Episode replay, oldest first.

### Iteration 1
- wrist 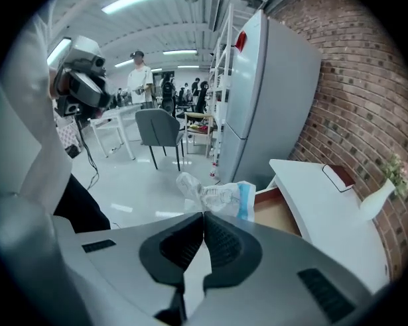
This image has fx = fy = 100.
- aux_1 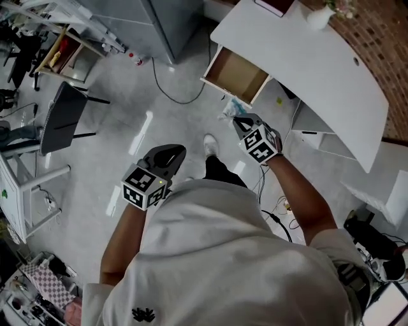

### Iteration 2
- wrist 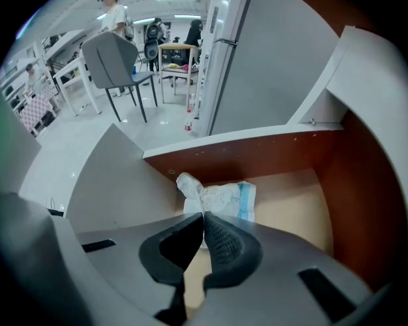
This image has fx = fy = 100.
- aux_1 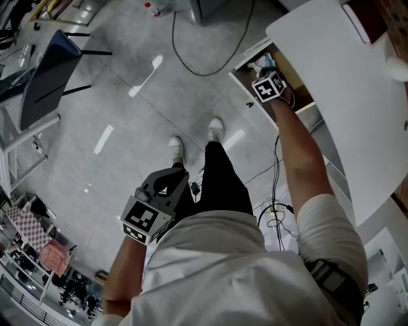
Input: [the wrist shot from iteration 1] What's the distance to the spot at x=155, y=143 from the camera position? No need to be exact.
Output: Around 44 inches.
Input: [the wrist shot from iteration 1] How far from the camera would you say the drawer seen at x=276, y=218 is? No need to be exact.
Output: Depth: 18 inches.
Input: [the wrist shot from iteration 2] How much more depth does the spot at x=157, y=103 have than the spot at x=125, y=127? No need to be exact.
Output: Just about 12 inches.
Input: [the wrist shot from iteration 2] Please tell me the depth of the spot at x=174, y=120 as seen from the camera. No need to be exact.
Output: Roughly 44 inches.
